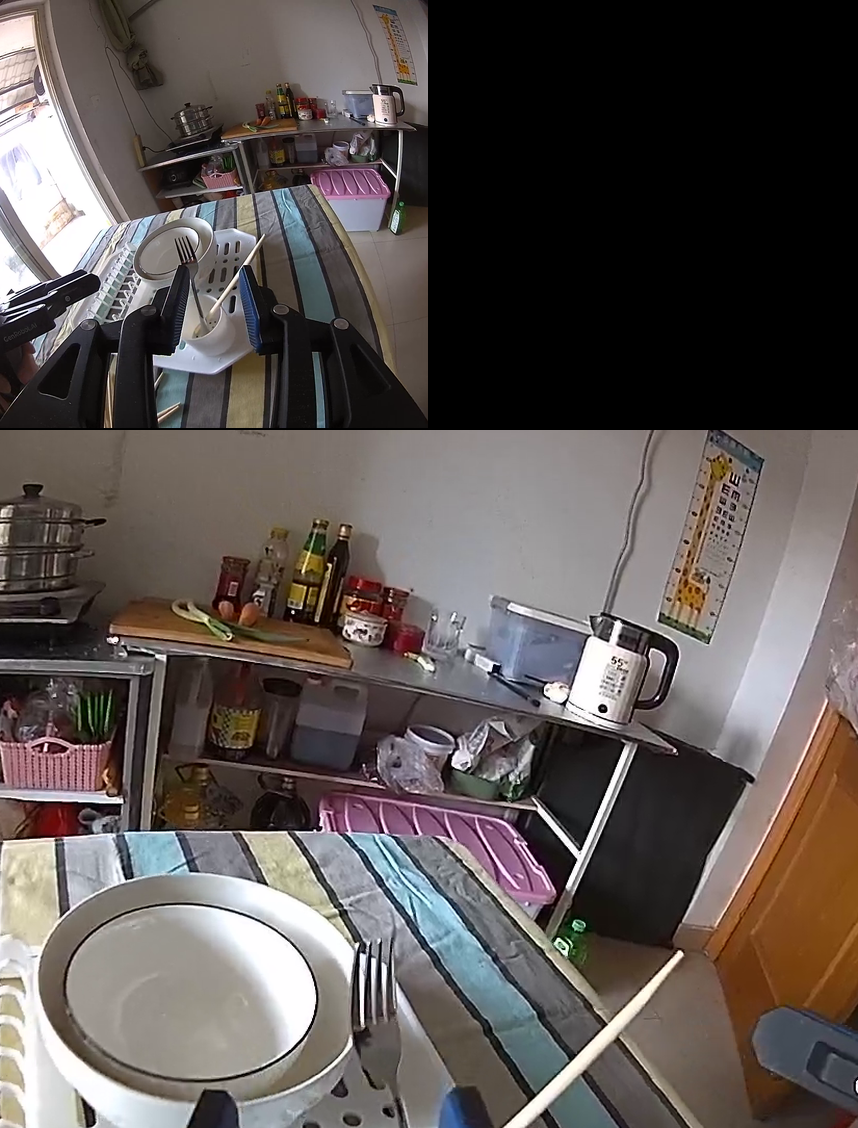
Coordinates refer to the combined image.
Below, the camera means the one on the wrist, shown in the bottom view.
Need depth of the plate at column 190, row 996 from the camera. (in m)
0.287 m, roughly.
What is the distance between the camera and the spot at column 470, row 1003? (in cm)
42.4 cm, roughly.
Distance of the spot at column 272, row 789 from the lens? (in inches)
Estimated at 63.0 in.
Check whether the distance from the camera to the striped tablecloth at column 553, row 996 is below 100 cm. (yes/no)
yes
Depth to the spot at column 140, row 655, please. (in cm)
Roughly 103.1 cm.
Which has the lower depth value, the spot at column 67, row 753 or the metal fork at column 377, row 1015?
The metal fork at column 377, row 1015 is nearer the lens.
